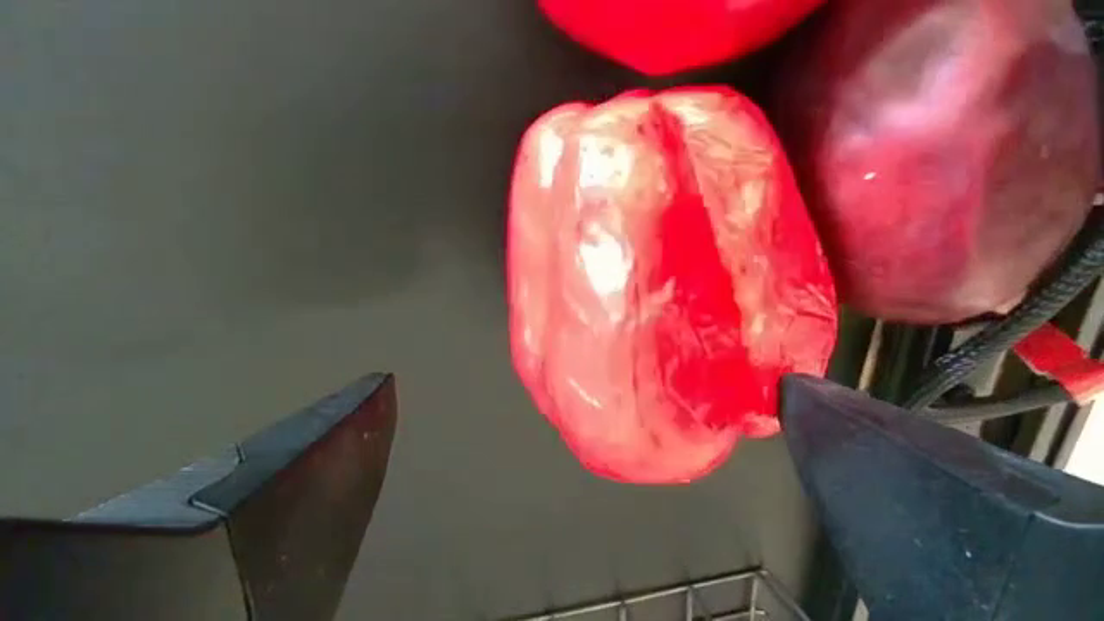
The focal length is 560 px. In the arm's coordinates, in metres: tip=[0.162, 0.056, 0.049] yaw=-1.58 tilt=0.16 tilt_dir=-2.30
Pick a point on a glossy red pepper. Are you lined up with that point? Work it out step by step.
Glossy red pepper: pixel (664, 283)
Where the gripper would land: (599, 384)
Error right in the picture ≈ 0.014 m
Error up in the picture ≈ 0.020 m
Picture right, in the arm's axes = (cos(yaw), sin(yaw)) = (cos(-1.58), sin(-1.58)) = (-0.009, -1.000)
Picture up, in the arm's axes = (-sin(yaw), cos(yaw)) = (1.000, -0.009)
Move = error right × picture right + error up × picture up = 0.014 × (-0.009, -1.000) + 0.020 × (1.000, -0.009) = (0.020, -0.014) m
Goal = tip + move = (0.162, 0.056) + (0.020, -0.014) = (0.182, 0.042) m
Distance to move = √(0.020² + (-0.014)²) = 0.024 m
Lined up (within 0.02 m)? 0.024 ≥ 0.02, so no
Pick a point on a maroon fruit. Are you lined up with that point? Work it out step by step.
Maroon fruit: pixel (966, 156)
Where the gripper would land: (599, 384)
Error right in the picture ≈ 0.085 m
Error up in the picture ≈ 0.042 m
Picture right, in the arm's axes = (cos(yaw), sin(yaw)) = (cos(-1.58), sin(-1.58)) = (-0.009, -1.000)
Picture up, in the arm's axes = (-sin(yaw), cos(yaw)) = (1.000, -0.009)
Move = error right × picture right + error up × picture up = 0.085 × (-0.009, -1.000) + 0.042 × (1.000, -0.009) = (0.041, -0.085) m
Goal = tip + move = (0.162, 0.056) + (0.041, -0.085) = (0.203, -0.029) m
Distance to move = √(0.041² + (-0.085)²) = 0.094 m
Lined up (within 0.02 m)? 0.094 ≥ 0.02, so no
